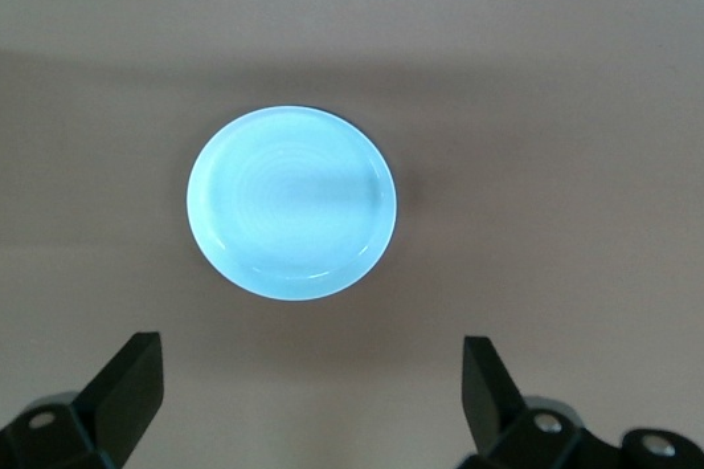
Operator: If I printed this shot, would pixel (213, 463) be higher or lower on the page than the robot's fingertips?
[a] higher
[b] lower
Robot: [b]
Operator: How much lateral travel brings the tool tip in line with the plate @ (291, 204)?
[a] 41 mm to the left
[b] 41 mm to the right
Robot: [a]
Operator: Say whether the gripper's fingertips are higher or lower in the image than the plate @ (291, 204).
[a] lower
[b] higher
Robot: [a]
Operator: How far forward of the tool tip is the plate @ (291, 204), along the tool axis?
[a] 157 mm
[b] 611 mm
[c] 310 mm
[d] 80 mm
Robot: [c]
